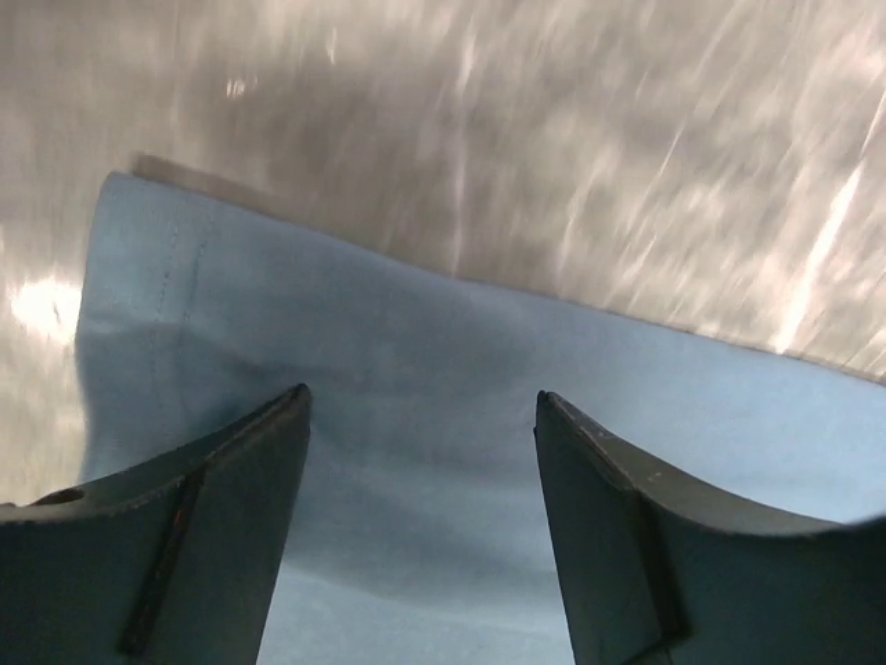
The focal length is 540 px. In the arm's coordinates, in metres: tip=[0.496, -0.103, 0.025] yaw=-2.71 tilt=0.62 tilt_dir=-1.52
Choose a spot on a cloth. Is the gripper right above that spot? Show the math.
Cloth: at (219, 305)
Where the gripper would land: (410, 383)
Offset right in the picture ≈ -0.050 m
Offset up in the picture ≈ 0.027 m
Picture right, in the arm's axes = (cos(yaw), sin(yaw)) = (cos(-2.71), sin(-2.71)) = (-0.908, -0.418)
Picture up, in the arm's axes = (-sin(yaw), cos(yaw)) = (0.418, -0.908)
Move = offset right × picture right + offset up × picture up = -0.050 × (-0.908, -0.418) + 0.027 × (0.418, -0.908) = (0.057, -0.004) m
New position = tip + move = (0.496, -0.103) + (0.057, -0.004) = (0.553, -0.107) m
Distance to move = √(0.057² + (-0.004)²) = 0.057 m
Lined up (within 0.02 m)? 0.057 ≥ 0.02, so no
